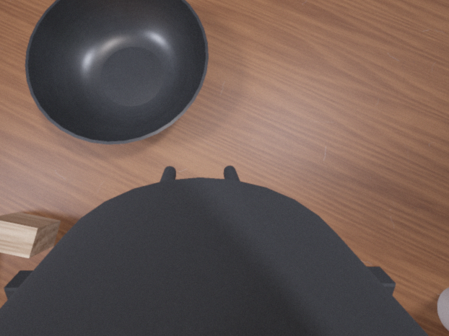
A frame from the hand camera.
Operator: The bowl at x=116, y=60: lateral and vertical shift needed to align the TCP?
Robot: 10.7 cm left and 8.4 cm up
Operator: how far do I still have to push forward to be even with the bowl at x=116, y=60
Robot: 15.9 cm
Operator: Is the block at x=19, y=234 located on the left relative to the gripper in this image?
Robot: yes
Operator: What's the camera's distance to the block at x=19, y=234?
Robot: 20.7 cm
